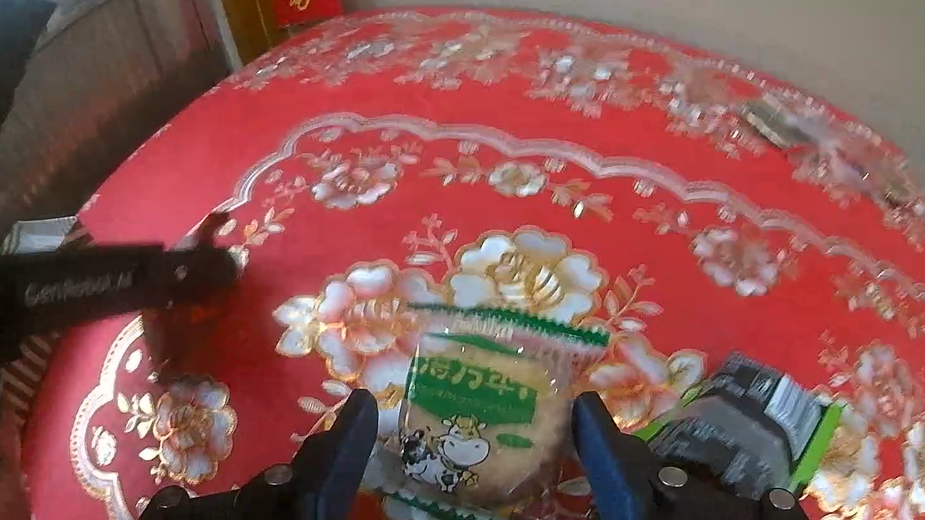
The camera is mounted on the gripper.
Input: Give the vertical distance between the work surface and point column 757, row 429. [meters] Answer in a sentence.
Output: It's 0.030 meters up.
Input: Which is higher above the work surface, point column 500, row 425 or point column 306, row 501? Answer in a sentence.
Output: It's point column 306, row 501.
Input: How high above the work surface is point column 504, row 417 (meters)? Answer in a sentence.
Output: It's 0.025 meters up.
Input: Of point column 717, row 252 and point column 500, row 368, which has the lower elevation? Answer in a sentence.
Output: It's point column 717, row 252.
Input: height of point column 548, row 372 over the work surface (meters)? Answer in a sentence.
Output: Its height is 0.025 meters.
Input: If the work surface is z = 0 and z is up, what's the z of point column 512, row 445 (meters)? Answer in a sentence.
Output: It's 0.024 meters up.
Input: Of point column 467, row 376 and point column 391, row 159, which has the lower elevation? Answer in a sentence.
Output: Point column 391, row 159 is lower.
